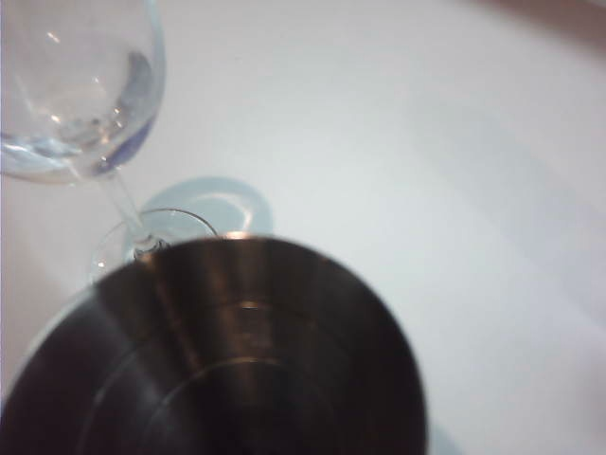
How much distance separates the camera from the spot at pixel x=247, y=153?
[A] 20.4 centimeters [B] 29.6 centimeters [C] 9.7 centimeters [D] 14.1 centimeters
[B] 29.6 centimeters
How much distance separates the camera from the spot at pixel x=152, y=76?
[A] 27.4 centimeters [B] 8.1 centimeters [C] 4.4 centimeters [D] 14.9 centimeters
[D] 14.9 centimeters
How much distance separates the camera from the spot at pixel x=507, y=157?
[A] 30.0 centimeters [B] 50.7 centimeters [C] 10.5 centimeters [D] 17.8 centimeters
[A] 30.0 centimeters
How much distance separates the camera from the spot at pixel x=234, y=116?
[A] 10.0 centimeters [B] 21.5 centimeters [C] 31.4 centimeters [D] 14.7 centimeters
[C] 31.4 centimeters
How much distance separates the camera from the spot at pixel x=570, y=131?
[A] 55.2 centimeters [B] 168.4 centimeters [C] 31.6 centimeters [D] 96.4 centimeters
[C] 31.6 centimeters
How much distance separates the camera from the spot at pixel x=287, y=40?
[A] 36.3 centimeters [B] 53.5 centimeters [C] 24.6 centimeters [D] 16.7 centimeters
[A] 36.3 centimeters
